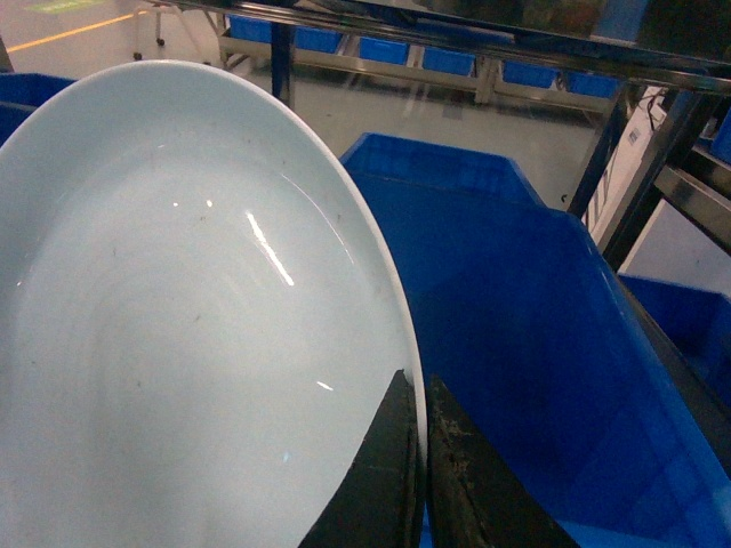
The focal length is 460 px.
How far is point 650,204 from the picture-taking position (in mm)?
913

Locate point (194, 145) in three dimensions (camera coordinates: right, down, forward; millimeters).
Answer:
(-49, -39, 127)

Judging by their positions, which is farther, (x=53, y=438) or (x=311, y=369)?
(x=53, y=438)

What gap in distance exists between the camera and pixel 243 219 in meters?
0.125

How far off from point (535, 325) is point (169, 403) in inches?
21.99

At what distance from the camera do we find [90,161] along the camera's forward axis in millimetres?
137

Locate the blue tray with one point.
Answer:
[503, 331]

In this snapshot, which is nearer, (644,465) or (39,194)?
(39,194)

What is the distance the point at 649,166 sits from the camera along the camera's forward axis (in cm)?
88.3

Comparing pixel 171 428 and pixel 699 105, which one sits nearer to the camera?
pixel 171 428

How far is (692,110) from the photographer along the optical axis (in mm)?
809

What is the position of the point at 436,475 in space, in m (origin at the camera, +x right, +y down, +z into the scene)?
(0.011, 0.033, 0.080)

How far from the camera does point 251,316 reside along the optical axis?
123mm

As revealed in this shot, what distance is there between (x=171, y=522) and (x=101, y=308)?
0.066 m

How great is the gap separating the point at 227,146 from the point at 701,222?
849 millimetres

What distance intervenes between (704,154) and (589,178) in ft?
0.654

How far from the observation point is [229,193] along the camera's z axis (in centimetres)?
12.6

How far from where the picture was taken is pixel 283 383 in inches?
4.63
